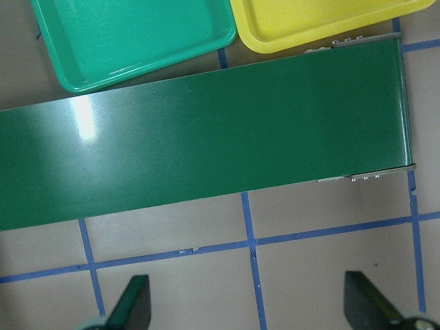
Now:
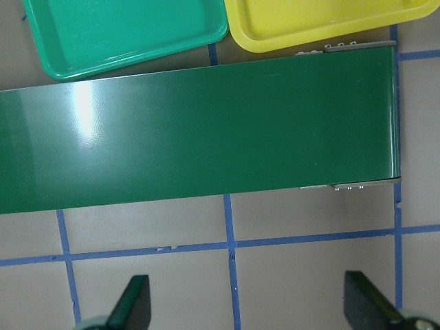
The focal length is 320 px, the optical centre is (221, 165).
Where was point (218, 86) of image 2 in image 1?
[232, 88]
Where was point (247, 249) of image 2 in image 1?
[268, 247]
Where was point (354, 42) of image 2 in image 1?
[360, 37]
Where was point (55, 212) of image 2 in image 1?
[77, 222]
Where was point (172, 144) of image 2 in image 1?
[191, 147]
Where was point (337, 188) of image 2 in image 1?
[353, 179]
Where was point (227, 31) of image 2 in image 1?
[236, 34]
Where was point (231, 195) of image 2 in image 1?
[248, 194]
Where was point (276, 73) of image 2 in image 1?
[287, 72]
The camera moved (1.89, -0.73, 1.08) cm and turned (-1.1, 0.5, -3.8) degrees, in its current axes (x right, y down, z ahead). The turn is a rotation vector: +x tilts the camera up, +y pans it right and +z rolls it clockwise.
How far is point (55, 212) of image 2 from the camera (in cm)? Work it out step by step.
Match in image 1: (77, 222)
Lens distortion: small
With the camera's turn undone = (77, 222) rotated by (1.1, -0.5, 3.8) degrees = (71, 206)
Shift in x = 71 − 55 = 16 px
Pixels from centre = 71 − 221 = -150 px
Depth = (focal length × move right − pixels from centre × move ahead) / shift = (320 × 1.89 − (-150) × 1.08) / 16 = (604.8 − (-162)) / 16 = 766.8 / 16 = 47.9 cm
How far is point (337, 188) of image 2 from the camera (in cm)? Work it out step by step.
Match in image 1: (353, 179)
Lens distortion: small
With the camera's turn undone = (353, 179) rotated by (1.1, -0.5, 3.8) degrees = (349, 181)
Shift in x = 349 − 337 = 12 px
Pixels from centre = 349 − 221 = 128 px
Depth = (focal length × move right − pixels from centre × move ahead) / shift = (320 × 1.89 − 128 × 1.08) / 12 = (604.8 − 138.24) / 12 = 466.56 / 12 = 38.9 cm
